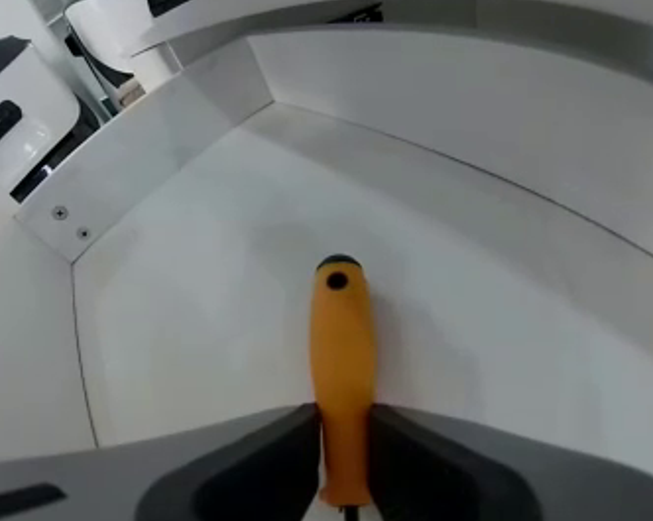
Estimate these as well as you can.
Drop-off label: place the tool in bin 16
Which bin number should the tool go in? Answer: Bin 16
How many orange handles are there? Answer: One
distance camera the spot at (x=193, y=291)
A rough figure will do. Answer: Depth: 19 centimetres.
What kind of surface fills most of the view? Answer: A smooth white surface with raised edges
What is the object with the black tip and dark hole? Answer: It looks like the orange handle of a hand tool, such as a screwdriver.
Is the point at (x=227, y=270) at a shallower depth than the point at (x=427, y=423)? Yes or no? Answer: no
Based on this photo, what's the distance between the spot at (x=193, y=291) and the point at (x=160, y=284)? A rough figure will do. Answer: My estimate is 4 centimetres.
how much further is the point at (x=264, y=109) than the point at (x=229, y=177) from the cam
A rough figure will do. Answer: Estimated 6 centimetres.
